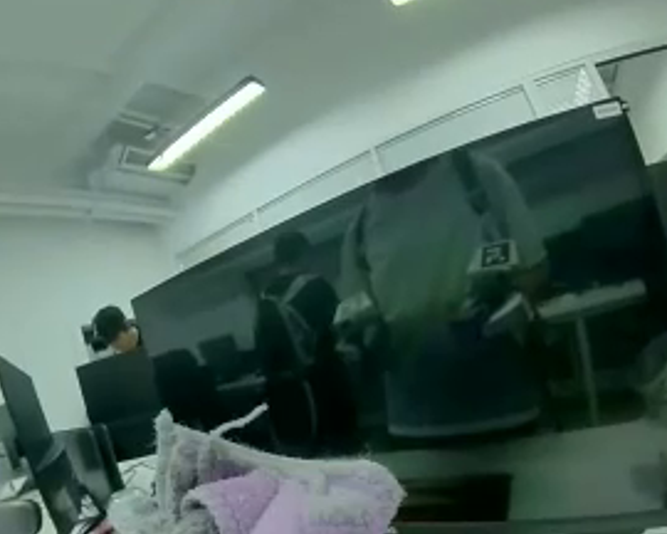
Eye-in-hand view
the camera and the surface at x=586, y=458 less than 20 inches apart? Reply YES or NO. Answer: YES
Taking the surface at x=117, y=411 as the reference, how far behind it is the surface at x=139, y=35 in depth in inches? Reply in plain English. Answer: I'd say 61.4 inches.
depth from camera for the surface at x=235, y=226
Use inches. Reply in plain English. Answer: Approximately 149.9 inches.
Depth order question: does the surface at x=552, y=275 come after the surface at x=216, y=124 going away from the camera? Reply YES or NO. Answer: NO
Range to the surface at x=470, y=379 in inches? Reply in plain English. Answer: Depth: 12.8 inches.
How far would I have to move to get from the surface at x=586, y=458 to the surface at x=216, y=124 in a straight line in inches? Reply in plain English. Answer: About 124.0 inches apart.
